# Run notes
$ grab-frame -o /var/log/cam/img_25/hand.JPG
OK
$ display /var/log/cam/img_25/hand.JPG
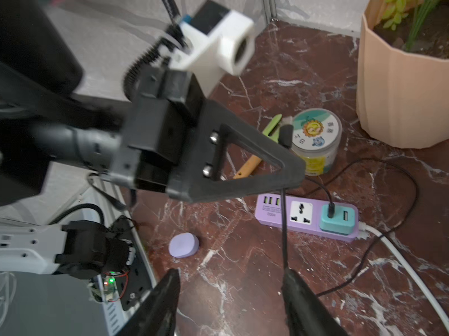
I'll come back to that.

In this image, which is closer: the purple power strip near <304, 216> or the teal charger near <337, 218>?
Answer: The teal charger
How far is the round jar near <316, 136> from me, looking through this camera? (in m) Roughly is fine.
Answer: 0.30 metres
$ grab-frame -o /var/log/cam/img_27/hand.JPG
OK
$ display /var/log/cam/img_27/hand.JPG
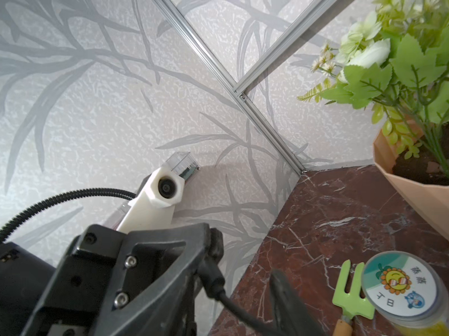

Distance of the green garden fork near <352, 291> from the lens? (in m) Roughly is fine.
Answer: 0.34 metres
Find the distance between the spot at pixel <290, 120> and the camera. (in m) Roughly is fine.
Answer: 0.65 metres
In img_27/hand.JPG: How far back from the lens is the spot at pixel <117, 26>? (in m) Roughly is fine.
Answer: 0.57 metres
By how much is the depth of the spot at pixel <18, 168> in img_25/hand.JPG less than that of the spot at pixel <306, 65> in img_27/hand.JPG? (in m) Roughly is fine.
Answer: 0.35 metres
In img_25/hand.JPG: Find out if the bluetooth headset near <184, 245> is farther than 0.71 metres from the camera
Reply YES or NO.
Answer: NO
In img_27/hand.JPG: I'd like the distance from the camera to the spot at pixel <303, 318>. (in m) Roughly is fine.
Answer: 0.06 metres
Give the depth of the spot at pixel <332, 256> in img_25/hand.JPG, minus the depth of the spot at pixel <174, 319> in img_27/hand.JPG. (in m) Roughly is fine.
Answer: 0.23 metres
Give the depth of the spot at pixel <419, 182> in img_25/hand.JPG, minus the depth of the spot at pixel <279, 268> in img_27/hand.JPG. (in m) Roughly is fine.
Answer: -0.21 metres
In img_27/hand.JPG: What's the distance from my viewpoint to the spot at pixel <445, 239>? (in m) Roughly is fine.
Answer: 0.30 metres
